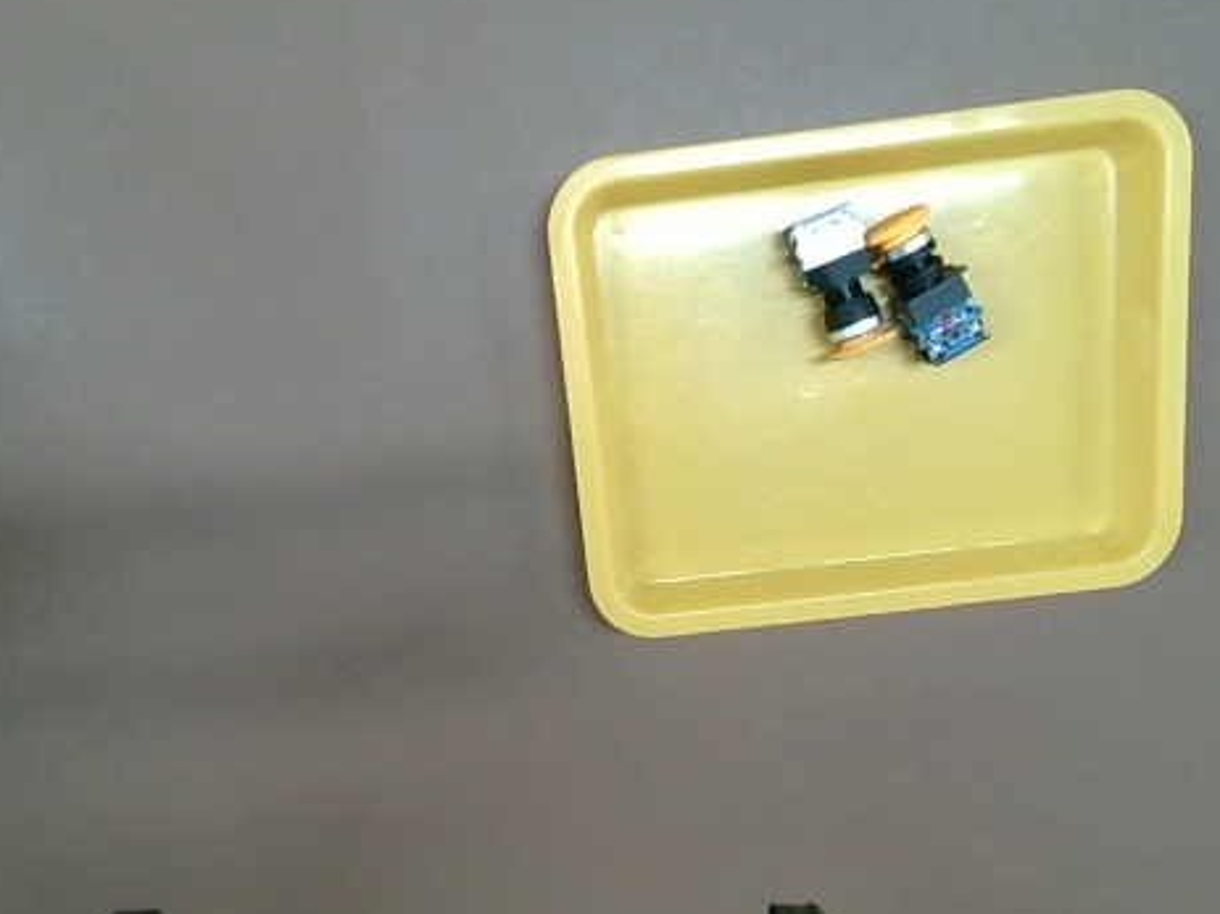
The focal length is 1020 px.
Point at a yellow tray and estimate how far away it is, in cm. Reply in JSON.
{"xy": [768, 483], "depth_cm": 59.2}
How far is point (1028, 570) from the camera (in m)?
0.578
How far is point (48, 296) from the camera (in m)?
0.577
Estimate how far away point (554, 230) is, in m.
0.536
